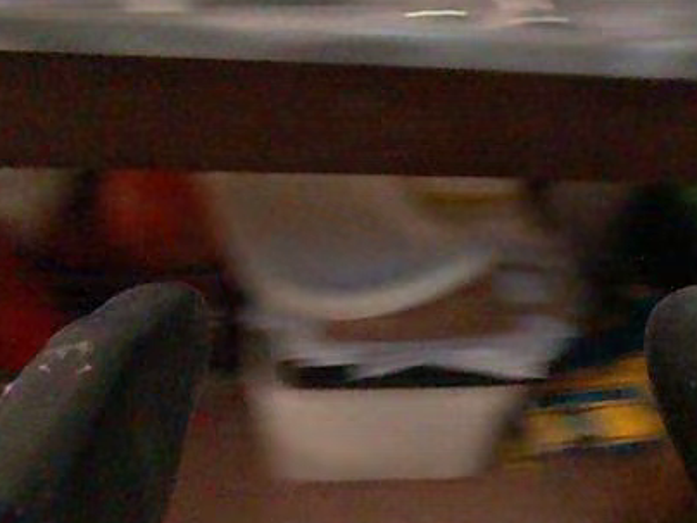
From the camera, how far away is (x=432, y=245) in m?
0.839

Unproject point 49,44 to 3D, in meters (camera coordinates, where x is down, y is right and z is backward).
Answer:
(-0.100, -0.137, -0.333)

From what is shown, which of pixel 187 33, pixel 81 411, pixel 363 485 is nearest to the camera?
pixel 81 411

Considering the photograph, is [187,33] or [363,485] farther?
[363,485]

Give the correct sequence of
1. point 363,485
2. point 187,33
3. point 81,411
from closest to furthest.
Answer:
point 81,411 → point 187,33 → point 363,485

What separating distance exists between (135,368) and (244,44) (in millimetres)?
287

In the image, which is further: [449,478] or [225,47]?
[449,478]

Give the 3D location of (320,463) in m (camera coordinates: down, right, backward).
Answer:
(0.269, -0.038, -0.935)

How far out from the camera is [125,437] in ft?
0.238

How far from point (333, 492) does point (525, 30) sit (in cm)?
74.0

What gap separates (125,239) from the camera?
918 millimetres

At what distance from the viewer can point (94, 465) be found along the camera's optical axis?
0.219ft

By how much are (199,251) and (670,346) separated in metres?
0.834

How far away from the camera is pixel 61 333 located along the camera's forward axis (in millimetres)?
79

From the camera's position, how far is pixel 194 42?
1.104ft

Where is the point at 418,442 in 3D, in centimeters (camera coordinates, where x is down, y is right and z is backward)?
(23.6, 9.1, -90.8)

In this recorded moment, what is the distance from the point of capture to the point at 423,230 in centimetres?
84.3

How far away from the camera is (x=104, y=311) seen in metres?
0.084

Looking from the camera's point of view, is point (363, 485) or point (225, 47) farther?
point (363, 485)

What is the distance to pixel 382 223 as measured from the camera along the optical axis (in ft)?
2.750

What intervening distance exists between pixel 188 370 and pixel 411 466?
89.9 cm

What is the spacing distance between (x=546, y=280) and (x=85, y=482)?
84.9 cm
